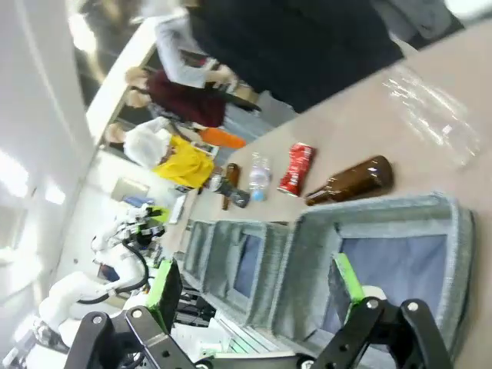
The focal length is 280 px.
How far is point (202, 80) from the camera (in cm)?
113.8
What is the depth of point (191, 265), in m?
1.053
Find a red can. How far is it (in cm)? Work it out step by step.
Position in the image: (301, 153)
Endpoints: (288, 194), (305, 143)
Apparent size = sqrt((305 - 288)^2 + (194 - 143)^2) = 54 px
Physical size: about 12.5 cm
Distance from the camera = focal length * physical size / apparent size = 280 * 12.5 / 54 = 64.8 cm
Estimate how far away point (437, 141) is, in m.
0.343
